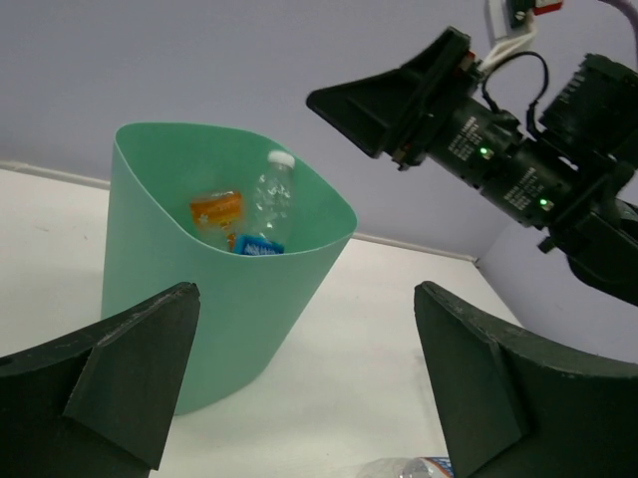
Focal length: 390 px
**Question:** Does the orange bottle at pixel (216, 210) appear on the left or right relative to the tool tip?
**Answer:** It's left for the orange bottle at pixel (216, 210).

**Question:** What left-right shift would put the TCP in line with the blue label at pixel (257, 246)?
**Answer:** Estimate: 6.4 cm left.

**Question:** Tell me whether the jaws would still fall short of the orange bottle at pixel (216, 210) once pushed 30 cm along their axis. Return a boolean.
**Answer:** False

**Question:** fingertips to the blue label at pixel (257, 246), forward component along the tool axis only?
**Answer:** Something like 18.9 cm.

